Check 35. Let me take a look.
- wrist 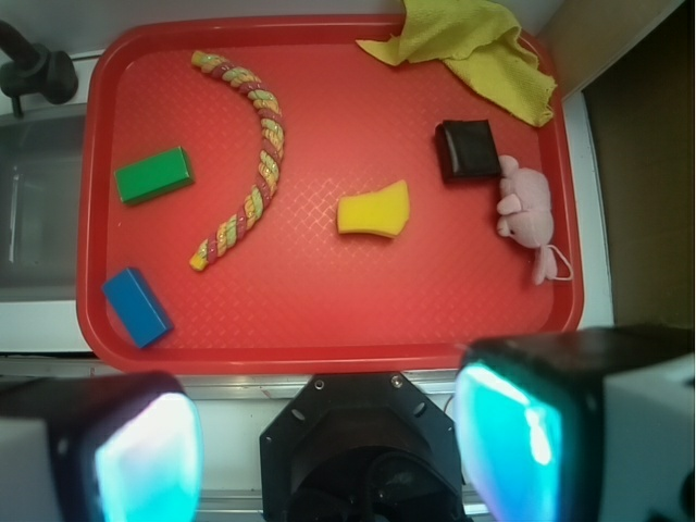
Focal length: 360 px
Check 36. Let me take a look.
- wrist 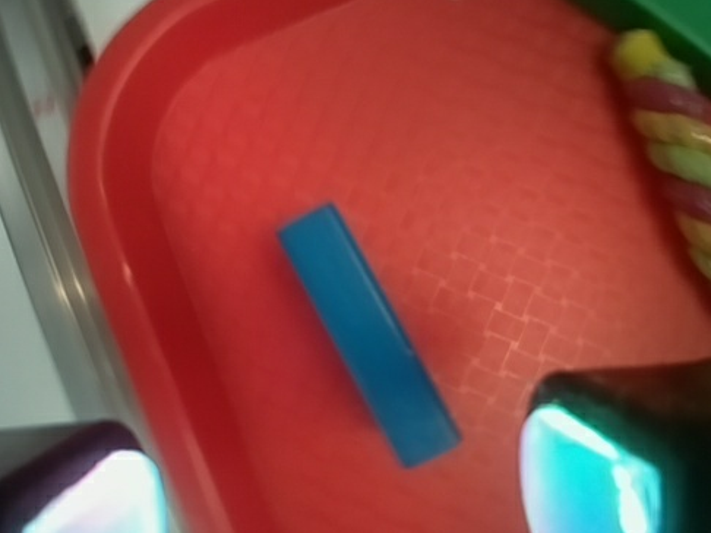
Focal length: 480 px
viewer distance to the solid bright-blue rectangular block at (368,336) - 129mm
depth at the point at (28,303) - 134mm
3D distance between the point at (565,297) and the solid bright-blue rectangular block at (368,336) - 59mm
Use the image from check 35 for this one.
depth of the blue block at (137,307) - 285mm
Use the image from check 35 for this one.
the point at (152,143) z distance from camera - 312mm
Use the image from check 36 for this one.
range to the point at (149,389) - 118mm
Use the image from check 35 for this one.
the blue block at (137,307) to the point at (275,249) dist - 121mm
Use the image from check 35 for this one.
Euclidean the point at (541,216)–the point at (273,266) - 228mm
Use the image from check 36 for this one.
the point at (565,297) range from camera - 139mm
